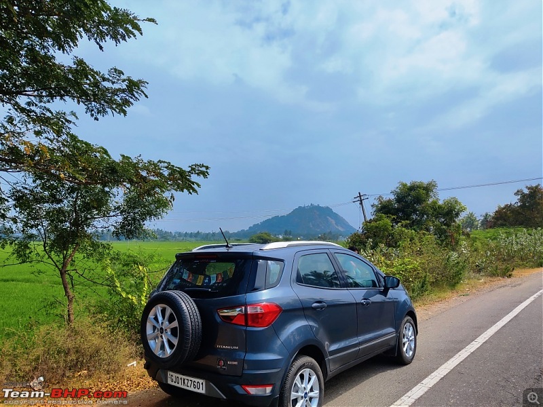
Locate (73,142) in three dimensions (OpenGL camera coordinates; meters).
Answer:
(-2.65, 0.82, -4.88)

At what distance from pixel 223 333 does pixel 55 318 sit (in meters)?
4.00

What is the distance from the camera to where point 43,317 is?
23.1ft

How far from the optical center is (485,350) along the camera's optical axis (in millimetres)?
5625

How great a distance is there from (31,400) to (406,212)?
21633 mm

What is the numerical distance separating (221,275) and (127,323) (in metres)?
2.92

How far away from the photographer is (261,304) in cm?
317

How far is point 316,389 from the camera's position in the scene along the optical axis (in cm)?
351

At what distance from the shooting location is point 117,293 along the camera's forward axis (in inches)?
222

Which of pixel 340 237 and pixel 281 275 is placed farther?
pixel 340 237

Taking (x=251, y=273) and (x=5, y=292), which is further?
(x=5, y=292)

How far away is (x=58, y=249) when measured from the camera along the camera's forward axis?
5500mm

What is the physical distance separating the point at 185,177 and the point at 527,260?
23335 mm

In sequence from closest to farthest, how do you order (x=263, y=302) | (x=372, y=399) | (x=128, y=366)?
1. (x=263, y=302)
2. (x=372, y=399)
3. (x=128, y=366)

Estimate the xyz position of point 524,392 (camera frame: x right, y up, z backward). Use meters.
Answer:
(2.80, -2.10, -4.04)

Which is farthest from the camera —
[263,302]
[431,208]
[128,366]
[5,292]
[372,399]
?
[431,208]

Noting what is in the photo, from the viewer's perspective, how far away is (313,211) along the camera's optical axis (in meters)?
75.2

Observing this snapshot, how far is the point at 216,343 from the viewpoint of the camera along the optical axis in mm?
3184

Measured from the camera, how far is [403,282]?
10.7 m

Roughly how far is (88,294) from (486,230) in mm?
47195

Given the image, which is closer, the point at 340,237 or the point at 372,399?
the point at 372,399

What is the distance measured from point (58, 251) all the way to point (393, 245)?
1367 cm

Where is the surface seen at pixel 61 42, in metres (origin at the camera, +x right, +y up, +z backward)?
(-2.94, 2.25, -5.09)
